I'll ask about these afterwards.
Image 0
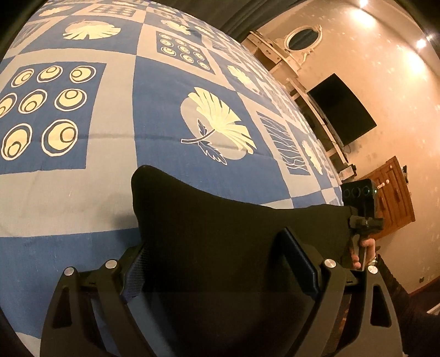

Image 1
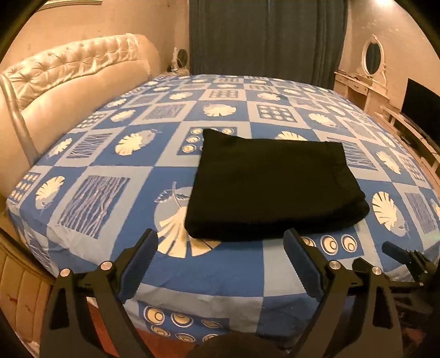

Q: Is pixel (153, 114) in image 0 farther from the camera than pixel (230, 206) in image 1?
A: No.
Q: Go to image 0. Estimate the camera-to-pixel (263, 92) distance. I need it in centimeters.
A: ~53.0 cm.
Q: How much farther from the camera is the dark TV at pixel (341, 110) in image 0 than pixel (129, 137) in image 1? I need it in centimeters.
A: 92.6 cm.
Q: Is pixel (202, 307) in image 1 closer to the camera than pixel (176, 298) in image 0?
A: No.
